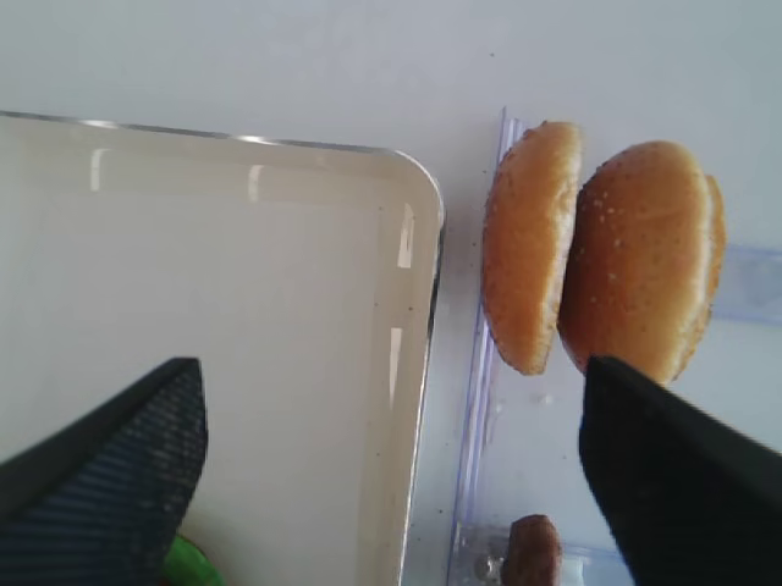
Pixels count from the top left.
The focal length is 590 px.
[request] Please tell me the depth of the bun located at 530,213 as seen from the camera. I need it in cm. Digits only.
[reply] 18.4
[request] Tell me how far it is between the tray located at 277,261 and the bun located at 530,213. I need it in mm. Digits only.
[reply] 145
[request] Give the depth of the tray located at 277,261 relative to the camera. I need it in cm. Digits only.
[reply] 29.0
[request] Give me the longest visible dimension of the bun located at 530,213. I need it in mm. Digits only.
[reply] 84
